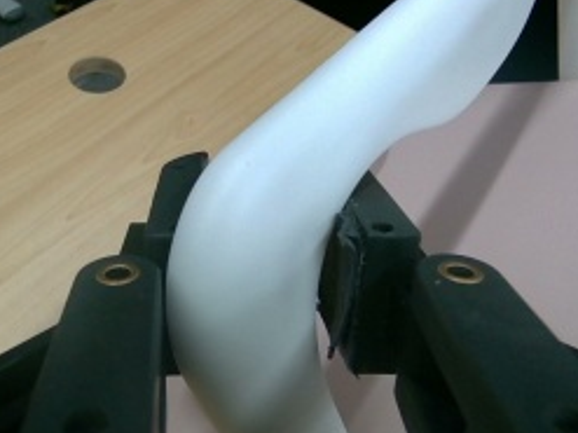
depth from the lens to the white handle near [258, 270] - 3.3 in.
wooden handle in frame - False.
